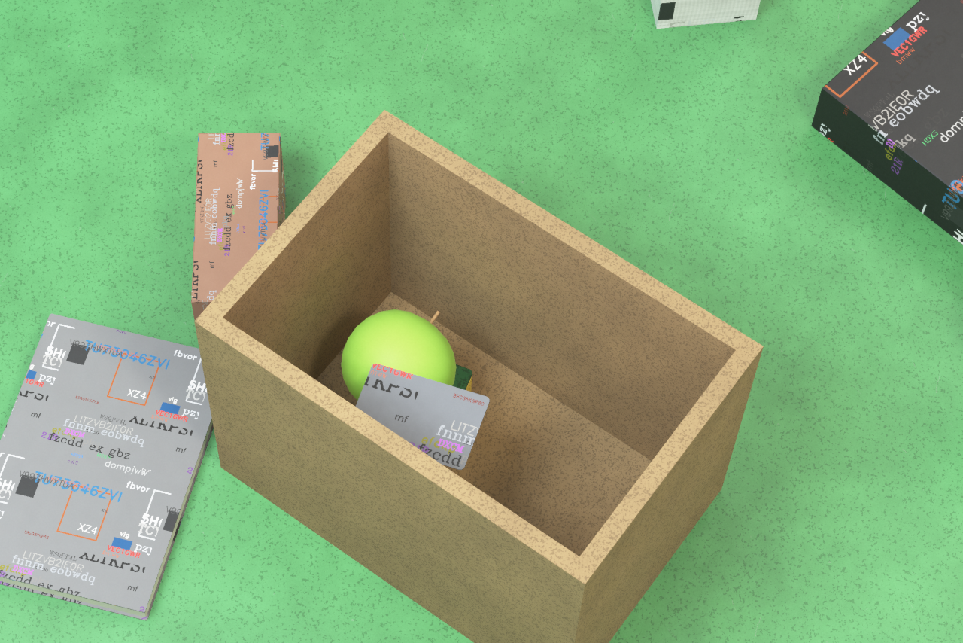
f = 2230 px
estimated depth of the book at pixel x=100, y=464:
1.58m
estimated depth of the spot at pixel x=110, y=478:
1.58m
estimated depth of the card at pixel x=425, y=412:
1.50m
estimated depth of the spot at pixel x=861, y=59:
1.72m
